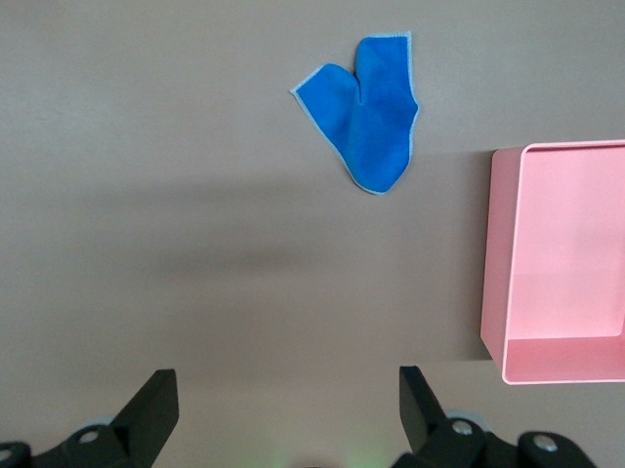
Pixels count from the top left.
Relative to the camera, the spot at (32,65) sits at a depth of 0.525 metres.
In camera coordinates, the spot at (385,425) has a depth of 0.655 metres.
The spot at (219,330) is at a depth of 0.619 metres.
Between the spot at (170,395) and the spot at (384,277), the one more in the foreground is the spot at (170,395).
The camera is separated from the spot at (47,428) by 0.681 metres.
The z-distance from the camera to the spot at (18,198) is 0.574 metres.
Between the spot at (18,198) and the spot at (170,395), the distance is 0.599 metres.
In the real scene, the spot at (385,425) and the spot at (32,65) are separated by 0.781 metres, point to point.
